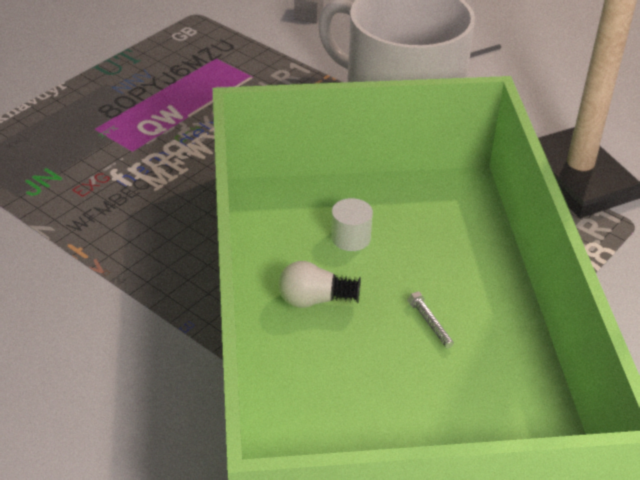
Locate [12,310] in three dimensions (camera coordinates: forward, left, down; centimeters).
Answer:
(61.6, 18.7, 4.3)

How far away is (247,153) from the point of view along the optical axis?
2.279 feet

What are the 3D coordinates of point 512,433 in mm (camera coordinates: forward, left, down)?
(551, -105, 105)

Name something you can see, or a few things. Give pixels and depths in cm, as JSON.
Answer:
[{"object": "bulb", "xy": [315, 285], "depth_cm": 60.1}]

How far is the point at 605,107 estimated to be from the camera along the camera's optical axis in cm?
67.0

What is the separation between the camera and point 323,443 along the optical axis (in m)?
0.54

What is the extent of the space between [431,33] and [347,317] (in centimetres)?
27.5

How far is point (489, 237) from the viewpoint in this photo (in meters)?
0.67

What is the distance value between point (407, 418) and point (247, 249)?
0.541ft

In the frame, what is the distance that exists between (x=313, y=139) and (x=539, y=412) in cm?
24.5

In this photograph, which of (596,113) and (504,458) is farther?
(596,113)

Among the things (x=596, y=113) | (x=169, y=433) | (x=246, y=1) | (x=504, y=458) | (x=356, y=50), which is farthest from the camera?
(x=246, y=1)

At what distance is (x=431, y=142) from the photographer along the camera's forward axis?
70.4 cm

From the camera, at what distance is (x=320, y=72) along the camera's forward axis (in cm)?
81.5

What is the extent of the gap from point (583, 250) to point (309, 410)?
0.17 meters

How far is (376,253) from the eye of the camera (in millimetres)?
655

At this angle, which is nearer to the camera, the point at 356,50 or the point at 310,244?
the point at 310,244

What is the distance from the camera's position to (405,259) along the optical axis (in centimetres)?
65.1
